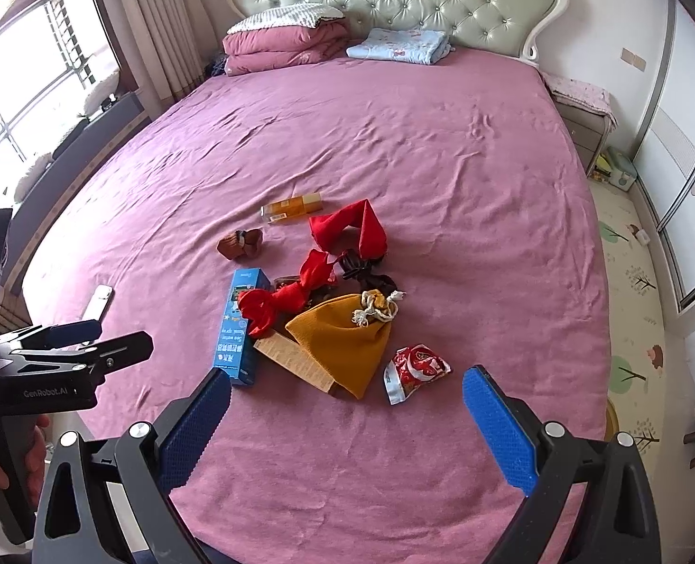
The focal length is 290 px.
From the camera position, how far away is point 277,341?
0.38m

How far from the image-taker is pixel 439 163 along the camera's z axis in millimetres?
597

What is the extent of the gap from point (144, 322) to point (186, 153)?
0.64 m

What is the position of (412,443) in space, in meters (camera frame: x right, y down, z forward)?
(0.083, 0.203, 0.320)

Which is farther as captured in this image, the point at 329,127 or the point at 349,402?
the point at 329,127

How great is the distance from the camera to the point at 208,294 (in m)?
0.48

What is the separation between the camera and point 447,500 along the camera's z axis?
270 mm

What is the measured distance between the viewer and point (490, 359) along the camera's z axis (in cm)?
36.7

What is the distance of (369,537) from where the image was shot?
10.00 inches

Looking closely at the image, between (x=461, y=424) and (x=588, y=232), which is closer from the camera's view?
(x=461, y=424)

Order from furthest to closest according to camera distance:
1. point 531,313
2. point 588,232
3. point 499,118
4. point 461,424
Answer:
point 499,118 > point 588,232 > point 531,313 > point 461,424

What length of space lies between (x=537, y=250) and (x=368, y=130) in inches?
20.56

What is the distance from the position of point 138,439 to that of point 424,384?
1.163 ft

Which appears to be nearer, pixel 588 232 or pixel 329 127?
pixel 588 232

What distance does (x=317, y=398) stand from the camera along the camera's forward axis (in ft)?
1.21

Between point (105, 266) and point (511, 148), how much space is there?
3.661 feet

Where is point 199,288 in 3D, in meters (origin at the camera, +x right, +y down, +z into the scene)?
(-0.274, 0.011, 0.491)

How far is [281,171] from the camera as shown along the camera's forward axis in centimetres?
64.8

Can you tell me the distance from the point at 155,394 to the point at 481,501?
1.706 feet

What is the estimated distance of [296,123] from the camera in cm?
78.4

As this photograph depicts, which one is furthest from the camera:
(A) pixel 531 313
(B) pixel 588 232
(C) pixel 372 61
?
(C) pixel 372 61

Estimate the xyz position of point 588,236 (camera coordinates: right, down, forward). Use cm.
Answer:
(51.3, -10.0, 45.6)

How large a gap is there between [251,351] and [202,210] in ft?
1.33
